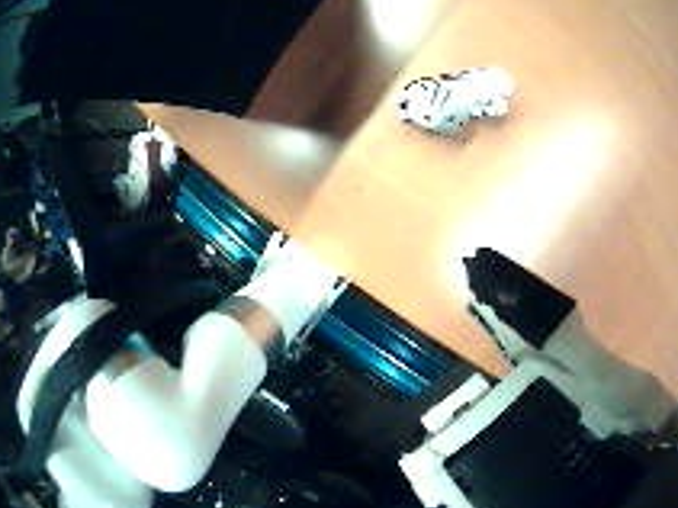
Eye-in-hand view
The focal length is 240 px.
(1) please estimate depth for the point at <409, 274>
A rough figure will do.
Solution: around 30cm
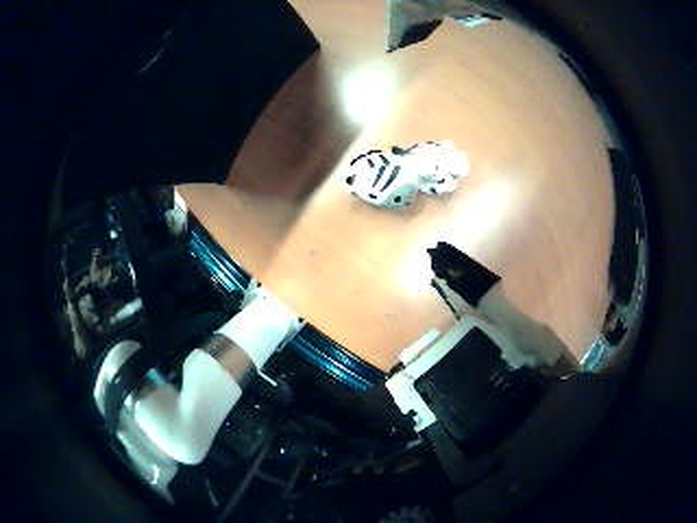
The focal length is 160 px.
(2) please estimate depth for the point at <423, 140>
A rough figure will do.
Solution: around 15cm
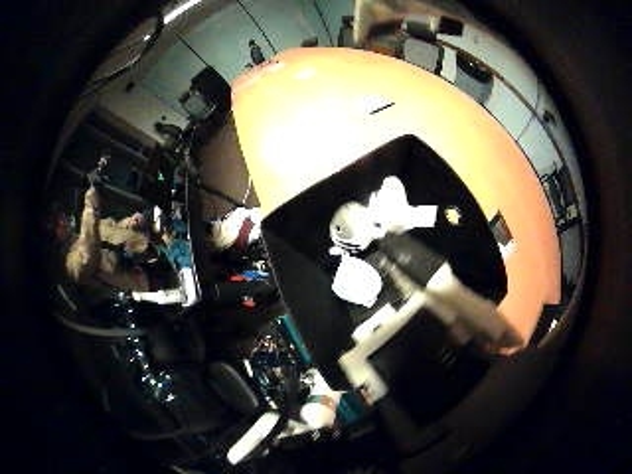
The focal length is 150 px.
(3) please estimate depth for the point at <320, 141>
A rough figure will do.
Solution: around 59cm
